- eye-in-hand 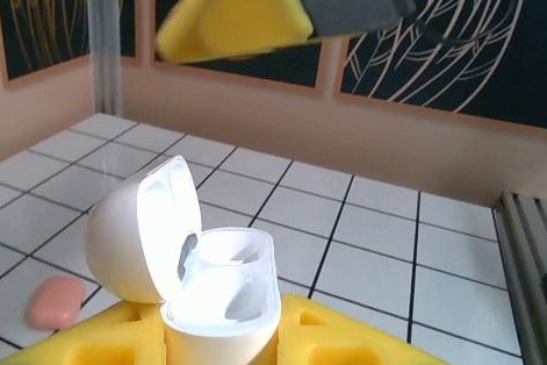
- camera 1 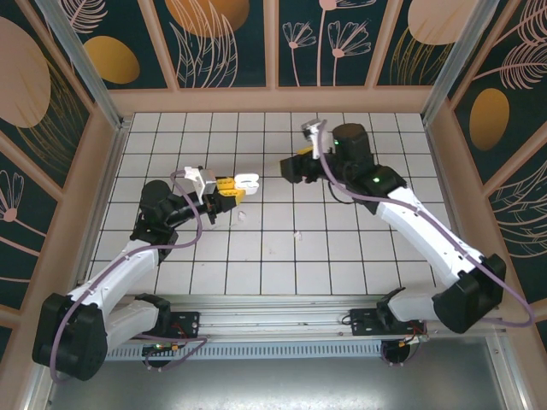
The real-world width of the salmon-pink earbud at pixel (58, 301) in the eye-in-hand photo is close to 50 mm.
